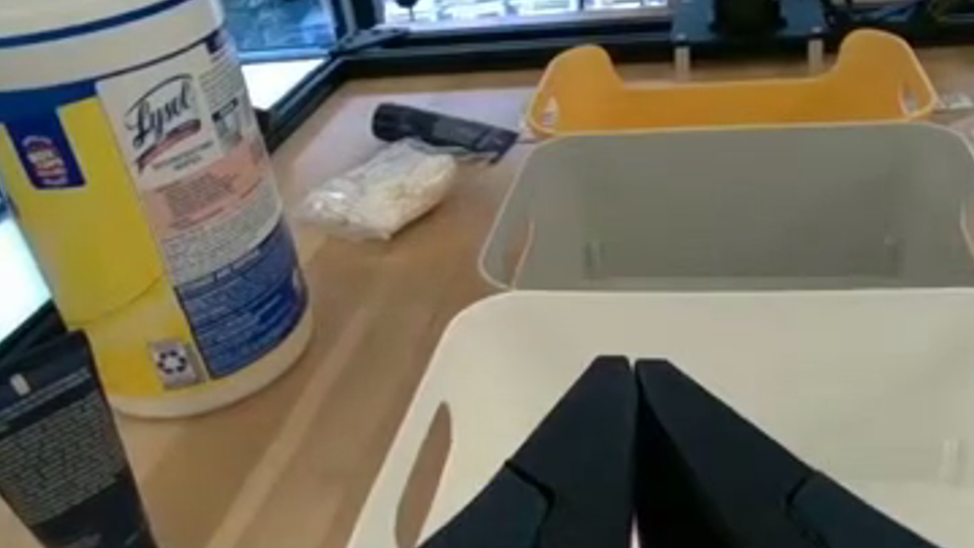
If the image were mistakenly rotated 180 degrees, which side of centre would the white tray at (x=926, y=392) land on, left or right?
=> Left
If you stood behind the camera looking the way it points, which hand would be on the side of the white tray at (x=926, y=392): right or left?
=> Right
